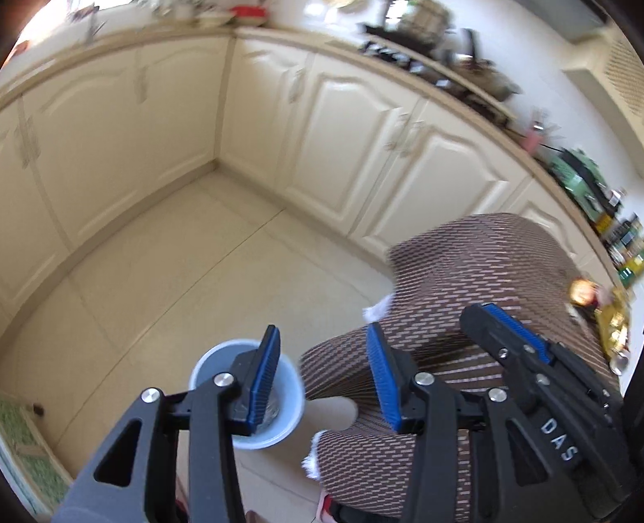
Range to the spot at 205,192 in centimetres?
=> Around 112.4 cm
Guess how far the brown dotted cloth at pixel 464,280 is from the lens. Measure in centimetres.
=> Around 25.5 cm
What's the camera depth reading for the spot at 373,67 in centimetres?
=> Around 59.3 cm
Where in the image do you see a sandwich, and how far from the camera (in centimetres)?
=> Can't see any sandwich
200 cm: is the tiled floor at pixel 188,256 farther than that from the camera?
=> No
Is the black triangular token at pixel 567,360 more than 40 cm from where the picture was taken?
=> Can't see any black triangular token
